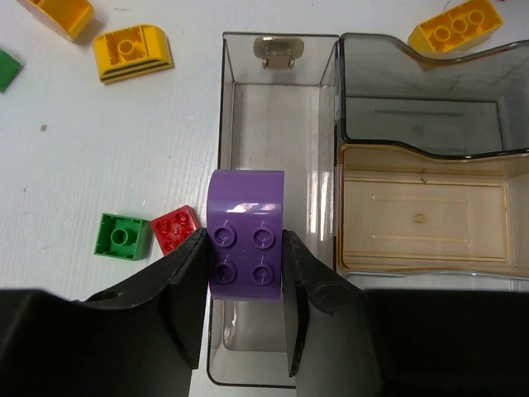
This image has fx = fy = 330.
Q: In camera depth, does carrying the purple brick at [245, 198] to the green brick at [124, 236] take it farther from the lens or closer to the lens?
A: farther
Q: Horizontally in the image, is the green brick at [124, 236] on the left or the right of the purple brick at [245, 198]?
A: left
